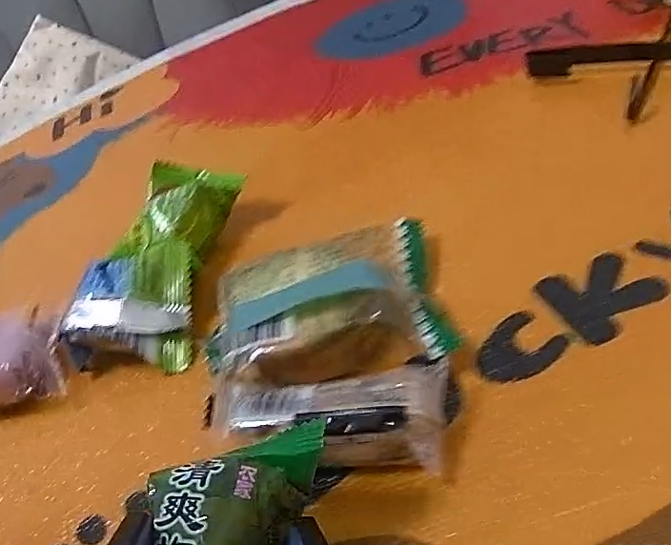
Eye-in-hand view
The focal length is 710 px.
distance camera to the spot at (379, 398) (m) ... 0.185
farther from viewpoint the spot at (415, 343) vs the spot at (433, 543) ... spot at (415, 343)
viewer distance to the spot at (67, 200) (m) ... 0.378
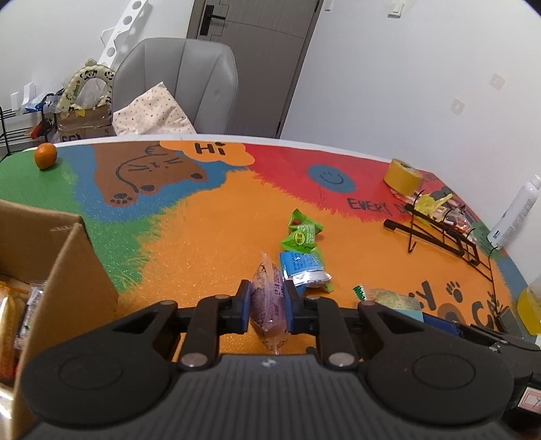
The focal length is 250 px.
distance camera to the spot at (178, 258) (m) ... 0.234
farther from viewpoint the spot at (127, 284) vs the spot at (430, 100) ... spot at (430, 100)
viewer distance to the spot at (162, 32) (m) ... 1.190
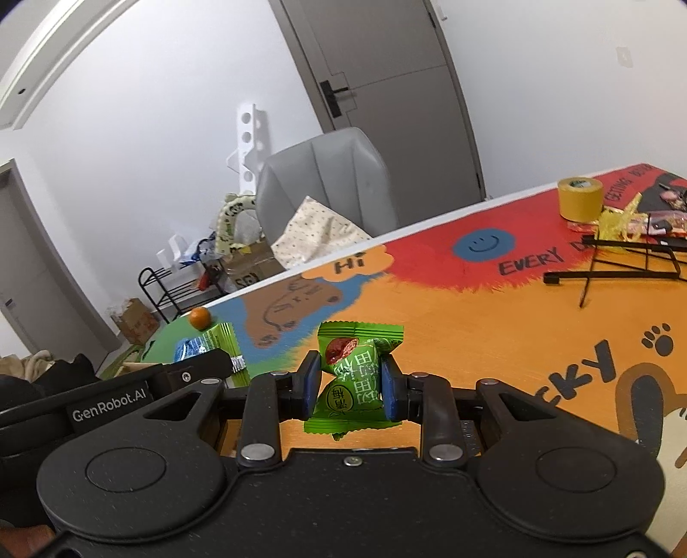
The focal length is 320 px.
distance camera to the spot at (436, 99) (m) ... 1.643
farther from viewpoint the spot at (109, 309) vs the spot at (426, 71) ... spot at (109, 309)
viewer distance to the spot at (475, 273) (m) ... 0.401
